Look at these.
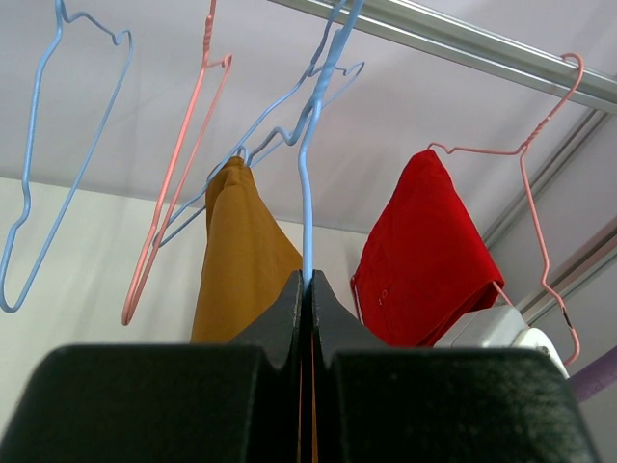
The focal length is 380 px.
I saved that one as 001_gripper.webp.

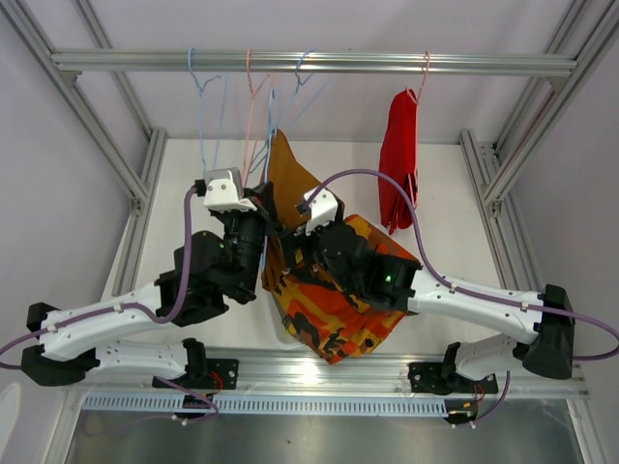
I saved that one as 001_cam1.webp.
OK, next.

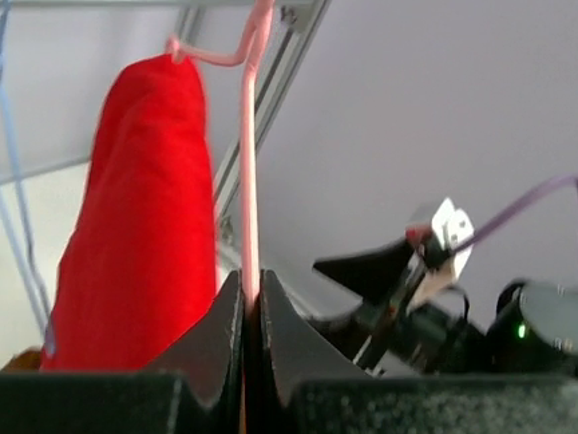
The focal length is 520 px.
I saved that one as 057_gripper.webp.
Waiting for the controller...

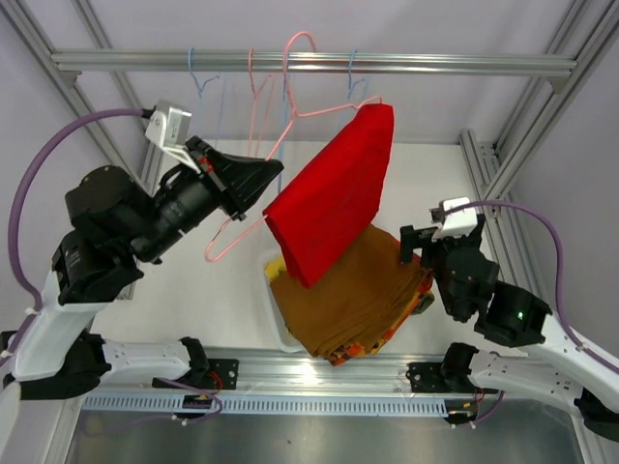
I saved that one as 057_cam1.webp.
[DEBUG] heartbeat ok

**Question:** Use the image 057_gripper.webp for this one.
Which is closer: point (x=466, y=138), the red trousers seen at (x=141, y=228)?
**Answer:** The closer one is the red trousers seen at (x=141, y=228).

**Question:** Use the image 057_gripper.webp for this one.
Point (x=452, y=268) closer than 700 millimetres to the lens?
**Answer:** Yes

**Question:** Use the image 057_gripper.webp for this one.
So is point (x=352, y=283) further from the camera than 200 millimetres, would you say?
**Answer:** Yes

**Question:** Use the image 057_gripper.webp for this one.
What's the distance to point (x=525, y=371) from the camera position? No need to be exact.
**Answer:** Point (x=525, y=371) sits about 368 millimetres away.

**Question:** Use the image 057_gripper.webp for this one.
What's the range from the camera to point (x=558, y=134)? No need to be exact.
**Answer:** 702 millimetres or so.

